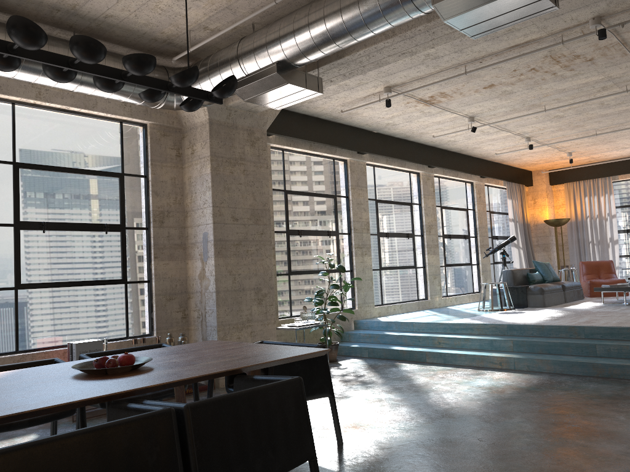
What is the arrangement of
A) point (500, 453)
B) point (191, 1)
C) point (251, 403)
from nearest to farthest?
1. point (251, 403)
2. point (500, 453)
3. point (191, 1)

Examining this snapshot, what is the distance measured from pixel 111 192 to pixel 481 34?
4.23 meters

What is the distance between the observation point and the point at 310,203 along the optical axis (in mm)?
8546

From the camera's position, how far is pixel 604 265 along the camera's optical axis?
11775 mm

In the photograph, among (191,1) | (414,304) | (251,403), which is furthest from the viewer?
(414,304)

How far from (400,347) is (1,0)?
6.10 m

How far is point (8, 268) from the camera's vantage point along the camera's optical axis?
17.5 feet

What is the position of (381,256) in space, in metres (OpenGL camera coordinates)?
(1.20, -0.37, -9.78)

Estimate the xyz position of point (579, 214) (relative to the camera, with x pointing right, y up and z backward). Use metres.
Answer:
(6.74, 0.56, -13.88)

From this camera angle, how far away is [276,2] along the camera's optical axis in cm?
467

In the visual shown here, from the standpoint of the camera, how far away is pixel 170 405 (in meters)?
2.33

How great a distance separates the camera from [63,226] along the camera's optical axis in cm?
575

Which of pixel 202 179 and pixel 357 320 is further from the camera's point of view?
pixel 357 320

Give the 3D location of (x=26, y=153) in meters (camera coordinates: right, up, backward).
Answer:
(-2.94, 0.84, -5.55)

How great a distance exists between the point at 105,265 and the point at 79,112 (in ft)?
5.58

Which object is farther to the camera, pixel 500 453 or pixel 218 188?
pixel 218 188

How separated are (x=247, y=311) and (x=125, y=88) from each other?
287 cm

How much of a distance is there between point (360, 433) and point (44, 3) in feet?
15.1

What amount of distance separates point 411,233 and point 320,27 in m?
6.46

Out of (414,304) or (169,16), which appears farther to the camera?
(414,304)

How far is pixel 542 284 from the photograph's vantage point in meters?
9.77

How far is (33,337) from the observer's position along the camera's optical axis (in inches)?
215

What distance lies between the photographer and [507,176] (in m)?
13.3
